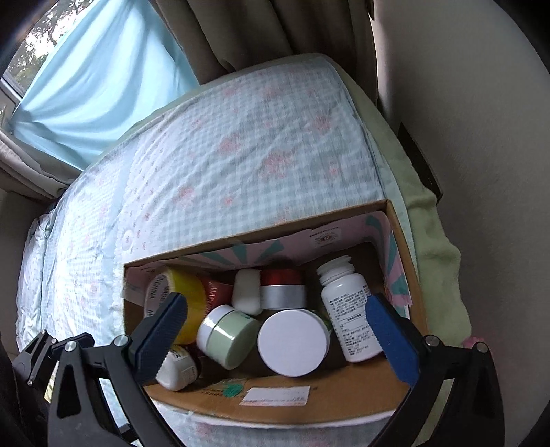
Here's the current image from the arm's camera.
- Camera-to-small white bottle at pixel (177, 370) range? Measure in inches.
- Approx. 7.1 inches.
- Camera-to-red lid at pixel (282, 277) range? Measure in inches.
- Approx. 8.6 inches.
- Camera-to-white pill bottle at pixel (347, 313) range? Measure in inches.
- Approx. 6.9 inches.
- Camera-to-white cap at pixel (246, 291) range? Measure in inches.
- Approx. 9.7 inches.
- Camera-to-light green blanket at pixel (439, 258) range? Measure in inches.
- Approx. 8.2 inches.
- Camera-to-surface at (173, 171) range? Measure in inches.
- Approx. 15.4 inches.
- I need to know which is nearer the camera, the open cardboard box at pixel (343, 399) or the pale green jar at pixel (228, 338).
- The open cardboard box.
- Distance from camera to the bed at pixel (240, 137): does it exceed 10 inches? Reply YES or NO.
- YES.
